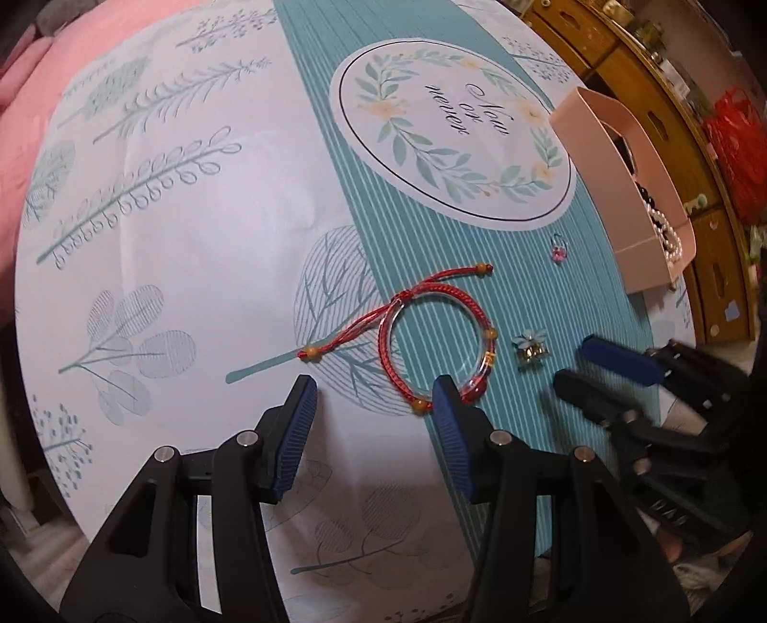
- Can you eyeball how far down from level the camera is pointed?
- 77°
